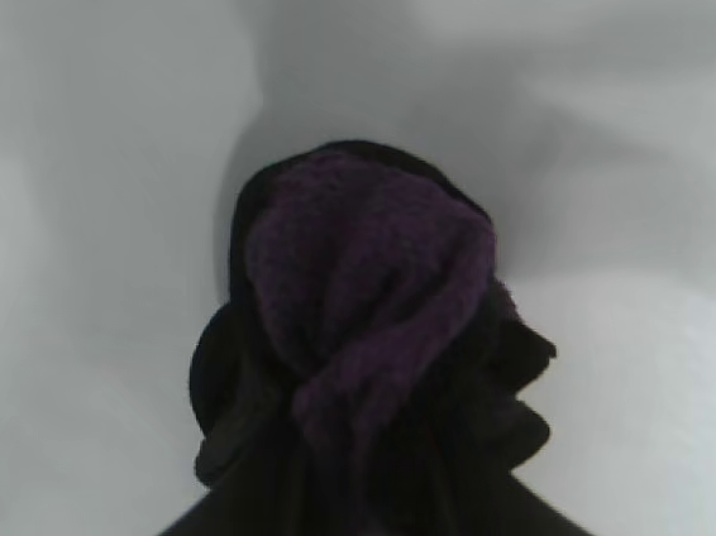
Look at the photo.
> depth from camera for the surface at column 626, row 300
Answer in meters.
0.131 meters.
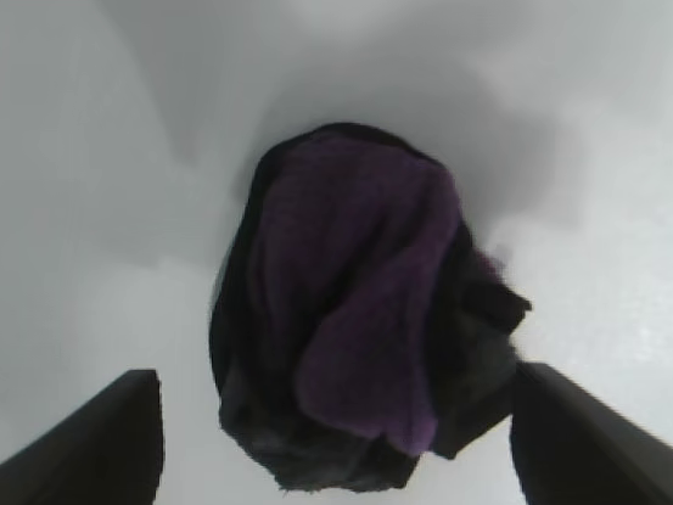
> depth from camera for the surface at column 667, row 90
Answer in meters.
0.135 meters.
